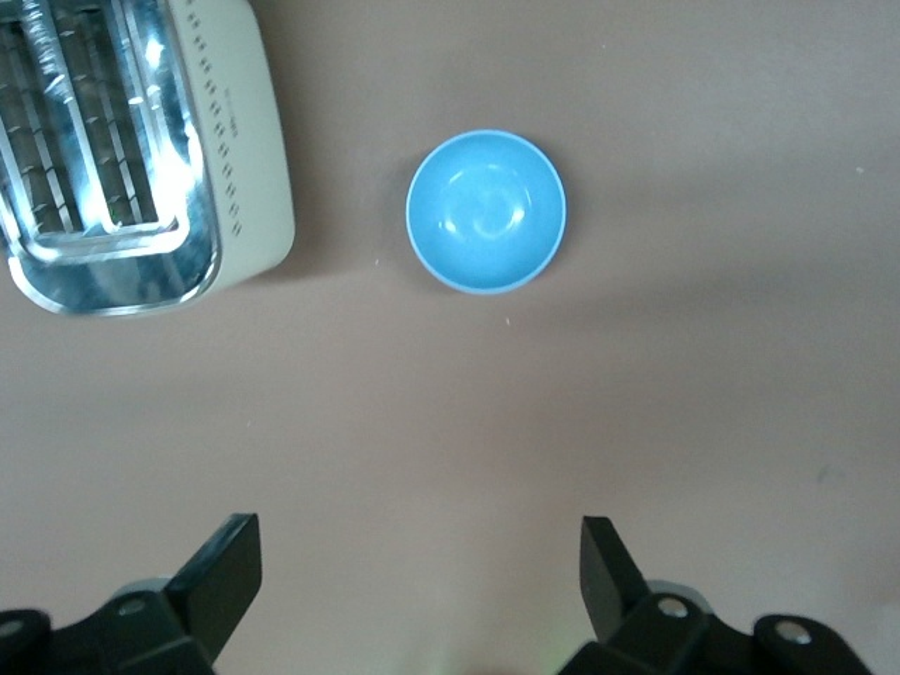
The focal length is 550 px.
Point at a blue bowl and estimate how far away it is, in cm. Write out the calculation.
Pixel: (485, 203)
Edge pixels: (486, 131), (486, 293)
Size in pixels = 293 - 131 = 162 px
Actual size: about 13.8 cm
Distance from the camera = focal length * actual size / size in pixels = 550 * 13.8 / 162 = 46.9 cm
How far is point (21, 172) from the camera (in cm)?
36.0
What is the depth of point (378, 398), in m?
0.569
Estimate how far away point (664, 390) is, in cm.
55.2
